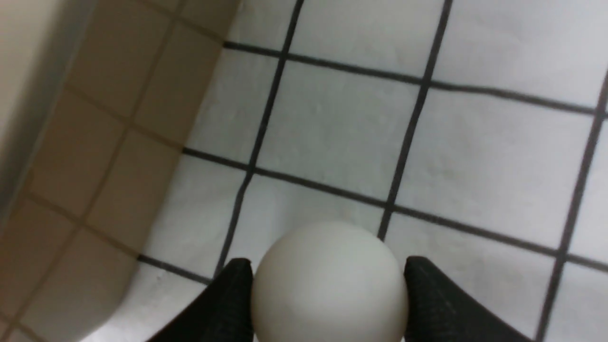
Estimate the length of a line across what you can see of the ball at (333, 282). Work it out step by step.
Physical span ≈ 3.7 cm
Edges: (253, 282), (404, 282)
Apparent span = 404 − 253 = 151 px
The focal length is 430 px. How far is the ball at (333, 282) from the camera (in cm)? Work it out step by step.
Depth = focal length × physical span ÷ apparent span = 430 × 3.7 ÷ 151 = 10.5 cm
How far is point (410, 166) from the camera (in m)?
0.127
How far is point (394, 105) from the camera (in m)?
0.130
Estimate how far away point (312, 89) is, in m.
0.137
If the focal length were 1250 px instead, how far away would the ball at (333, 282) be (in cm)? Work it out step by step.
Depth = focal length × physical span ÷ apparent span = 1250 × 3.7 ÷ 151 = 30.6 cm
